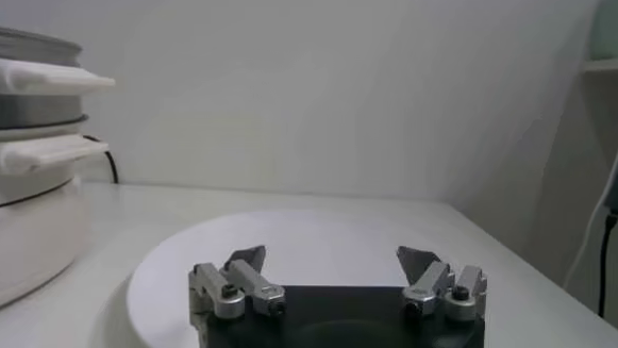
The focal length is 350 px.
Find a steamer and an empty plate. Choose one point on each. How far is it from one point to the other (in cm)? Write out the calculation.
Steamer: at (24, 81), depth ≈ 24.5 cm
Empty plate: at (291, 250), depth ≈ 42.3 cm
Offset in the image plane ≈ 23.9 cm
Depth offset = 42.3 − 24.5 = 17.8 cm
Distance = √(offset in the image plane² + depth offset²) = √(23.9² + 17.8²) = 29.8 cm
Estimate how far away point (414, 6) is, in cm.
59.0
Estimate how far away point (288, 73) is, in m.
0.608
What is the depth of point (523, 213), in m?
0.695
